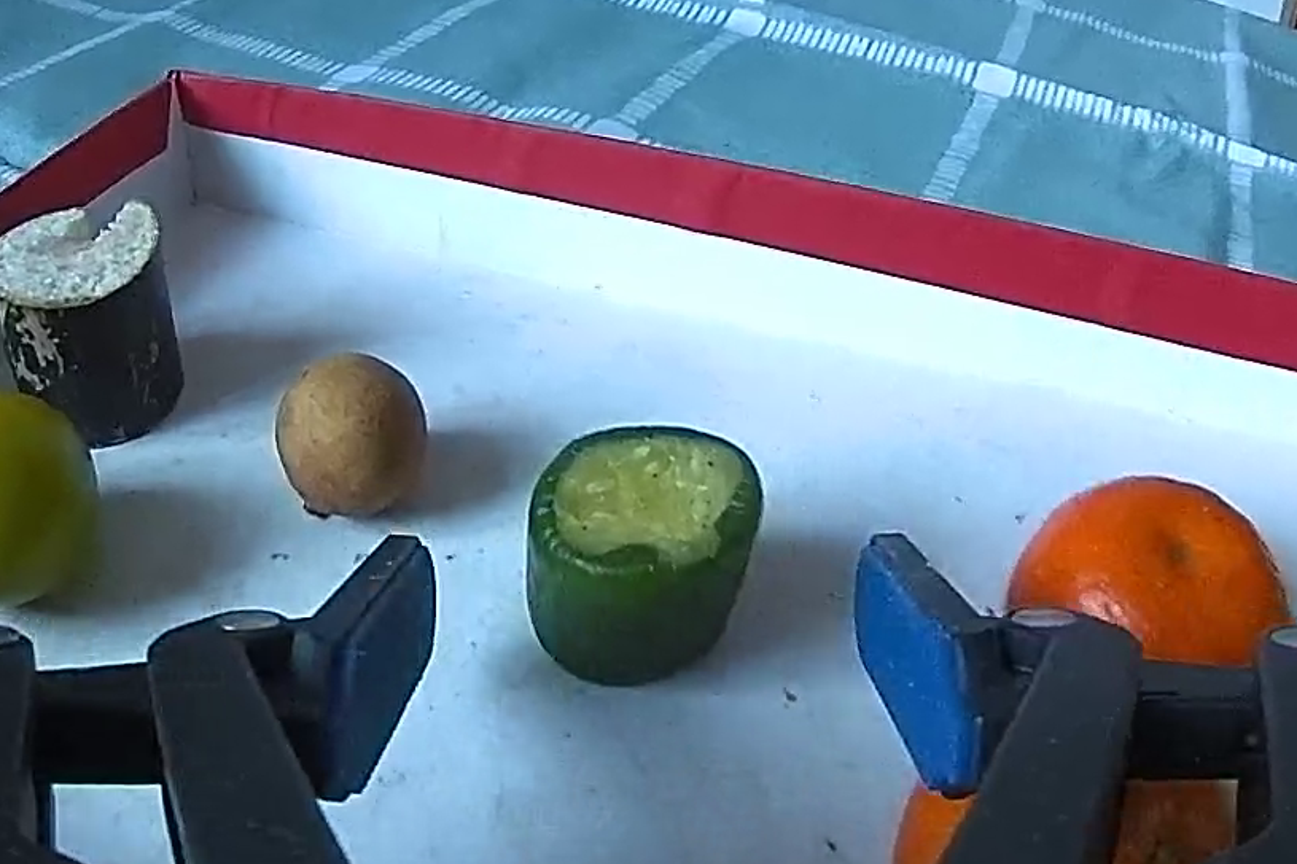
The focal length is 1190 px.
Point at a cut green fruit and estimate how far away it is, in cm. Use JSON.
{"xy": [645, 521], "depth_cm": 16.3}
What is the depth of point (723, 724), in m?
0.170
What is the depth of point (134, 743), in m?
0.084
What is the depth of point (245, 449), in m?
0.209
